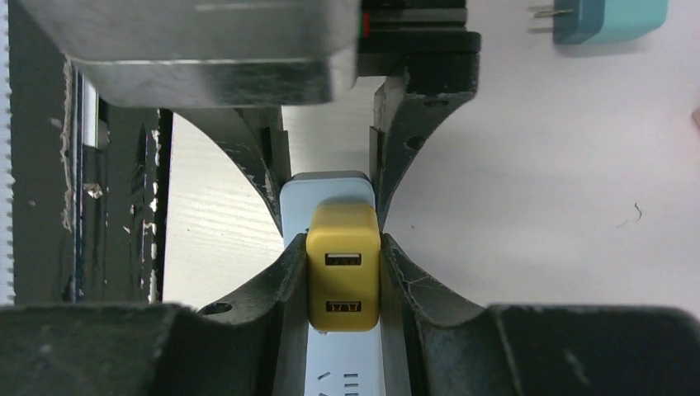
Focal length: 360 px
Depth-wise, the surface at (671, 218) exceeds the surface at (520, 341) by 0.182 metres.
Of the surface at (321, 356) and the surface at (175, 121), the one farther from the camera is the surface at (175, 121).
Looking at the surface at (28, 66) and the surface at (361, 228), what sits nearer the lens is the surface at (361, 228).
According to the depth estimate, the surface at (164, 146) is 0.248 metres from the camera.
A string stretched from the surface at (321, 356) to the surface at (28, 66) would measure 0.284 metres.
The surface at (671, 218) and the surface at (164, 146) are 0.330 metres apart.
